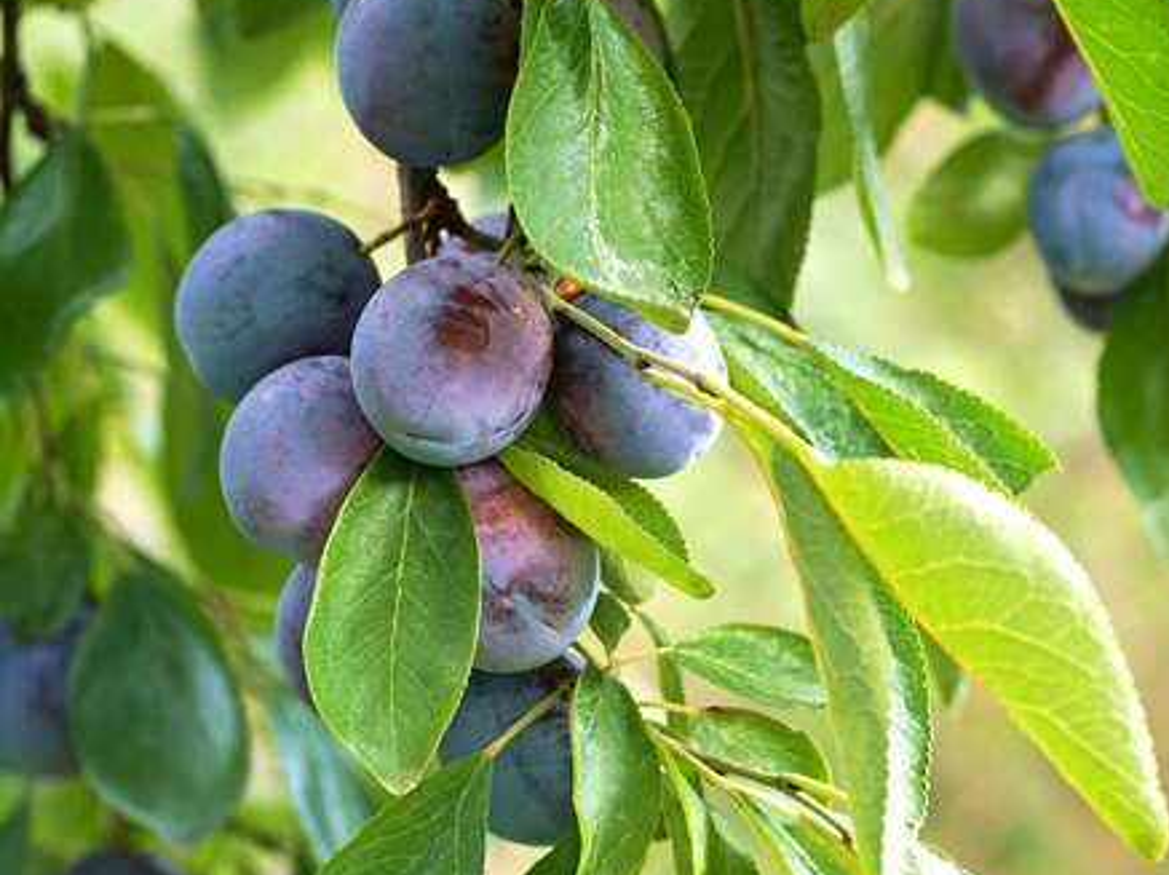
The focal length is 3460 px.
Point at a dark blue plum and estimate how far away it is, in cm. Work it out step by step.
Pixel: (453, 359)
Edge pixels: (415, 458), (488, 260)
Size in the image = √((488 - 415)² + (458 - 260)²) = 211 px
Real size ≈ 3.7 cm
Distance = focal length · real size / size in the image = 3460 · 3.7 / 211 = 60.7 cm
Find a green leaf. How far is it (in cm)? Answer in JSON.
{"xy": [865, 699], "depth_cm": 55.7}
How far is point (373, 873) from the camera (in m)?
0.64
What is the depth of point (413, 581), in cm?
61.6
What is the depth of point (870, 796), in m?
0.55
